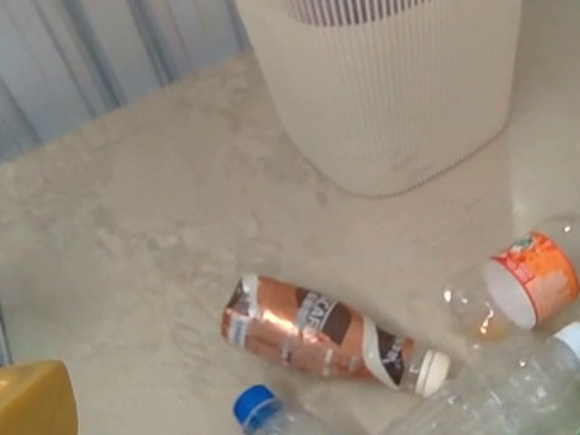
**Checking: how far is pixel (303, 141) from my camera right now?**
0.645 m

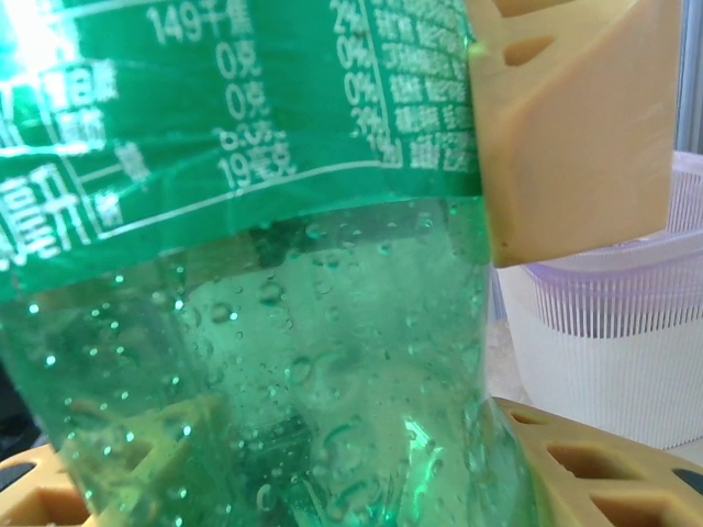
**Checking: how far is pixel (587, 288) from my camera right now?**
0.403 m

